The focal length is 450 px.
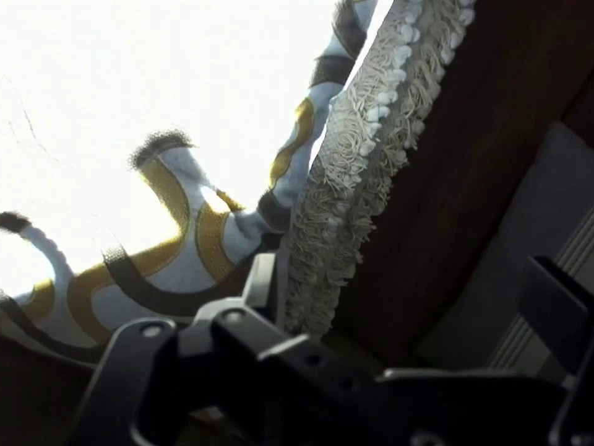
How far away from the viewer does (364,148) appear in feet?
1.529

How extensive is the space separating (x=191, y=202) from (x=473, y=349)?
397 millimetres

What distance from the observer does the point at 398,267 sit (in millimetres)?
617

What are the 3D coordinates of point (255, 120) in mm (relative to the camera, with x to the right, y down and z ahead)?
(-31, -77, 342)

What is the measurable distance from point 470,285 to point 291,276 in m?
0.226

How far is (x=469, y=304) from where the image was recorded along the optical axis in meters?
0.560

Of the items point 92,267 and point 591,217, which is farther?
point 591,217

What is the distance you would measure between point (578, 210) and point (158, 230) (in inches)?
16.72

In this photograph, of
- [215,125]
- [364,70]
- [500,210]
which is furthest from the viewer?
[500,210]

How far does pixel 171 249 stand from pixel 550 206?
0.402m

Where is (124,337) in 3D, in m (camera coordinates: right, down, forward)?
(-0.040, 0.026, 0.106)

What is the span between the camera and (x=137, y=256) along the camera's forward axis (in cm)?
36.4

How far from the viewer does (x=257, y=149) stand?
346 mm

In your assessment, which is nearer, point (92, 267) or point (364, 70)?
point (92, 267)

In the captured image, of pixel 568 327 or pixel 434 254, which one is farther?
pixel 434 254

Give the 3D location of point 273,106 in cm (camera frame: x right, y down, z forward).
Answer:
(-1.7, -8.7, 34.1)

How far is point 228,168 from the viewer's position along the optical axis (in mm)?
345

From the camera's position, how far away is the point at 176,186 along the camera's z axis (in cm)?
34.7

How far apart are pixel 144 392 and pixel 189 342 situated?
25mm

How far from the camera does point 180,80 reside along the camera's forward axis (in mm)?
335

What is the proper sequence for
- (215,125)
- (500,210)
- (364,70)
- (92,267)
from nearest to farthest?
(215,125)
(92,267)
(364,70)
(500,210)

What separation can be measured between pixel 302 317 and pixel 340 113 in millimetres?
256

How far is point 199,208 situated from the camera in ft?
1.141
